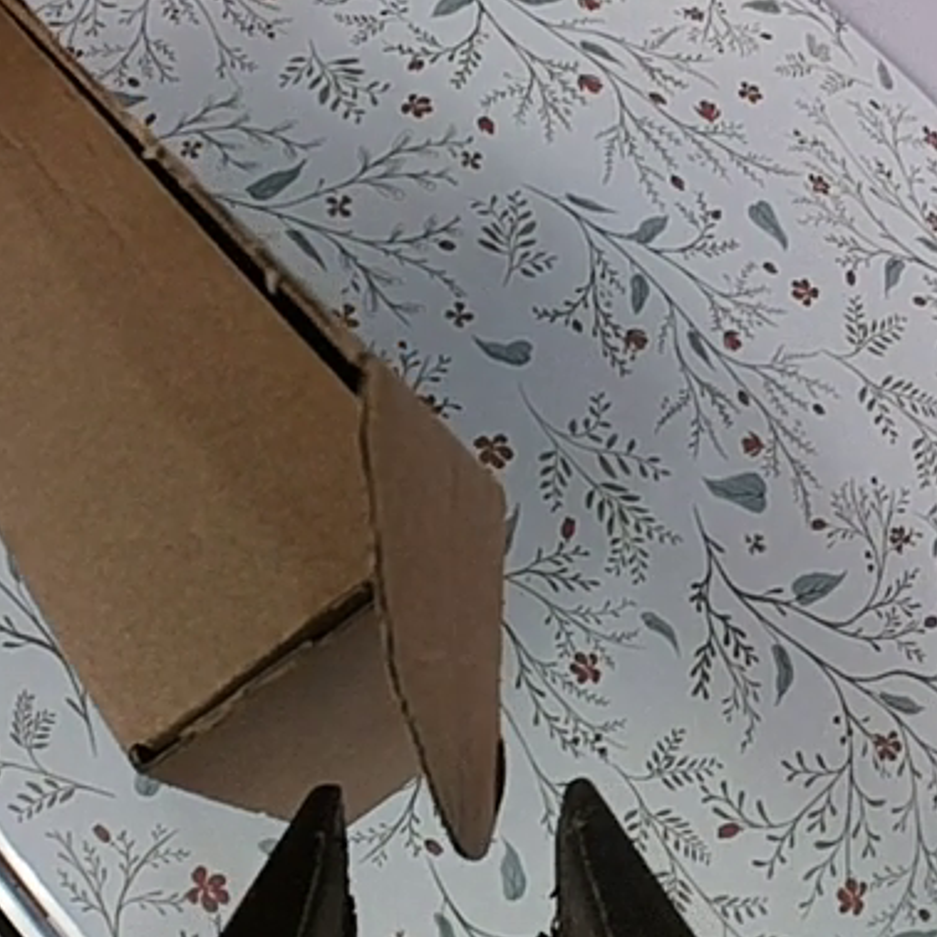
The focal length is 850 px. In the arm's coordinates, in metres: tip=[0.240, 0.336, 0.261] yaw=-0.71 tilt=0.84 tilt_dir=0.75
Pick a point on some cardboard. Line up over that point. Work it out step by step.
Cardboard: at (251, 534)
Spot straight below the gripper: (375, 749)
Error right in the image: about -0.028 m
Error up in the image: about 0.042 m
Image right, in the arm's axes = (cos(yaw), sin(yaw)) = (cos(-0.71), sin(-0.71)) = (0.758, -0.652)
Image up, in the arm's axes = (-sin(yaw), cos(yaw)) = (0.652, 0.758)
Move = error right * image right + error up * image up = -0.028 * (0.758, -0.652) + 0.042 * (0.652, 0.758) = (0.006, 0.050) m
Target = tip + move = (0.240, 0.336) + (0.006, 0.050) = (0.246, 0.386) m
Distance to move = sqrt(0.006^2 + 0.050^2) = 0.050 m
Lined up before moving (within 0.02 m)? 0.050 >= 0.02, so no
